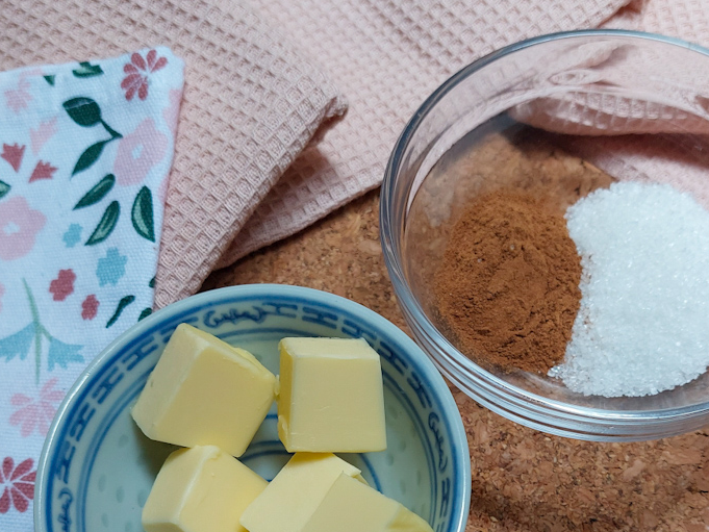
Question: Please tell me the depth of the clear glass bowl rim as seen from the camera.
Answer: 30.0 cm

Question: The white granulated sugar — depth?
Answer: 32.9 cm

